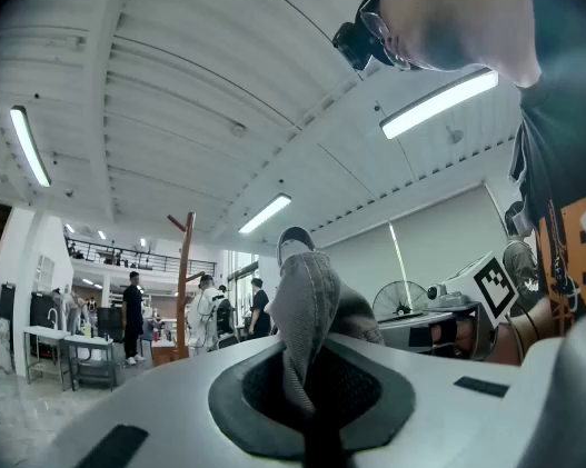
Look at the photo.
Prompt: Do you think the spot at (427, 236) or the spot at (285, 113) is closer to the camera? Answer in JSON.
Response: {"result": "spot at (285, 113)"}

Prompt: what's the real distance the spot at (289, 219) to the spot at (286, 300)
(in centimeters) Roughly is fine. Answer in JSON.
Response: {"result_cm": 317}

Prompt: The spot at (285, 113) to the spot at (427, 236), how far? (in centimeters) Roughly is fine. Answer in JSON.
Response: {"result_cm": 273}

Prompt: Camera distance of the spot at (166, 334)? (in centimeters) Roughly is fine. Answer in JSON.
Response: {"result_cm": 220}

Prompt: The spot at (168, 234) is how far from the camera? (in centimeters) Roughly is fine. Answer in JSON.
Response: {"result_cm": 288}

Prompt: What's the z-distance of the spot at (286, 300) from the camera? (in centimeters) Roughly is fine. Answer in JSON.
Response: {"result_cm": 9}

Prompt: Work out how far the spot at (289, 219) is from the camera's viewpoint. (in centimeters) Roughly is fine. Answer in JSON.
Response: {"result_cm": 325}

